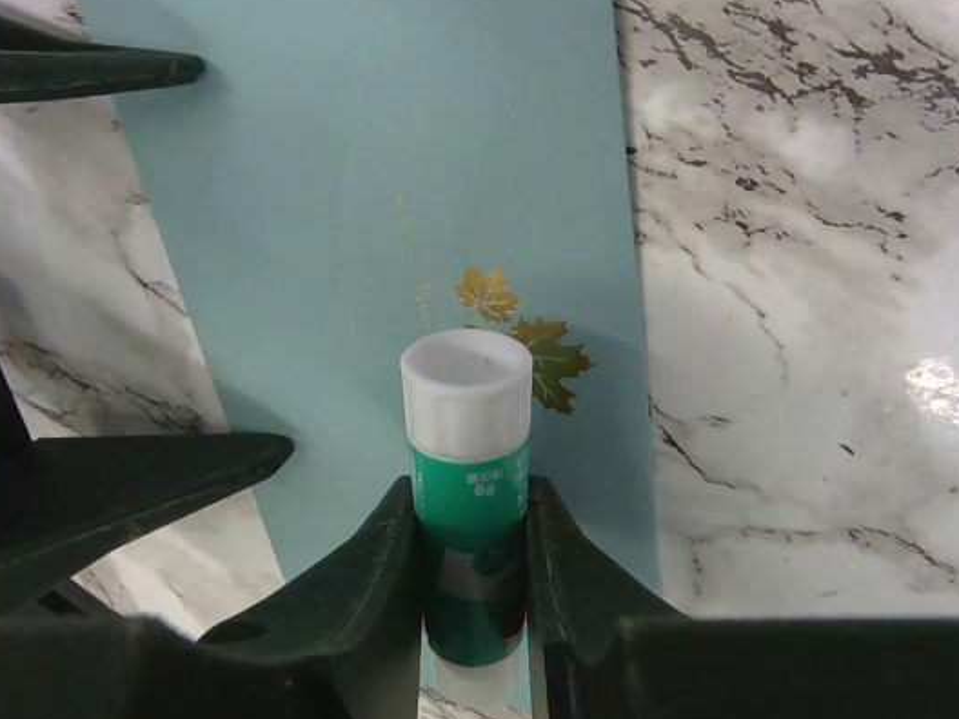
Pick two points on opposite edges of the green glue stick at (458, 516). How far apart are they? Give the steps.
True size ≈ 1.7 cm
Edges: (418, 516), (523, 516)
Size in pixels = 523 - 418 = 105 px
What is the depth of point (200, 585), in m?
0.228
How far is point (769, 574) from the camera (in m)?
0.142
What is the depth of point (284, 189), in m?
0.145
